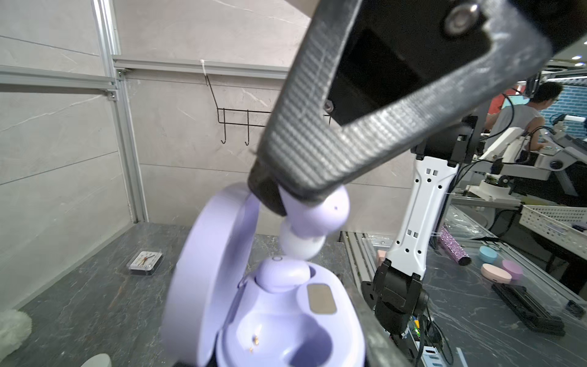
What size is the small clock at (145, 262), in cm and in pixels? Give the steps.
True span: about 7.5 cm
Edges: (129, 261), (160, 263)
Apparent span = sqrt((160 - 129)^2 + (263 - 261)^2) = 31 px
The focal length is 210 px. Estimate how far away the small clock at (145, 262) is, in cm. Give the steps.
Distance from the camera = focal length * true span / apparent span = 210 * 7.5 / 31 = 50.8 cm
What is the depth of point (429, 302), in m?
0.493
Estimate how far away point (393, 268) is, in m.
0.373
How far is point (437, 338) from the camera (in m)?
0.416
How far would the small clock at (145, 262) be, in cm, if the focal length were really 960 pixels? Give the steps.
Distance from the camera = focal length * true span / apparent span = 960 * 7.5 / 31 = 232.3 cm
